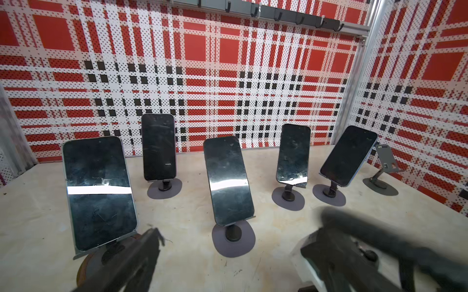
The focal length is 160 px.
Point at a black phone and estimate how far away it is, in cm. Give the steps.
Location: (158, 135)
Edges: (157, 114), (160, 180)
Apparent span = √((160 − 157)² + (180 − 114)²) = 66 px
True span ≈ 14.4 cm
Depth = focal length × true span ÷ apparent span = 160 × 14.4 ÷ 66 = 34.9 cm
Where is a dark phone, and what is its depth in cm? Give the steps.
Location: (295, 145)
Edges: (291, 184), (296, 125)
Apparent span = √((296 − 291)² + (184 − 125)²) = 59 px
True span ≈ 14.0 cm
Depth = focal length × true span ÷ apparent span = 160 × 14.0 ÷ 59 = 38.0 cm
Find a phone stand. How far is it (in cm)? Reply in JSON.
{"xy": [374, 184], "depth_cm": 50.9}
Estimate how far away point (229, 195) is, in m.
0.289
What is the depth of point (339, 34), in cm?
65.1
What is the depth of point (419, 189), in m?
0.550
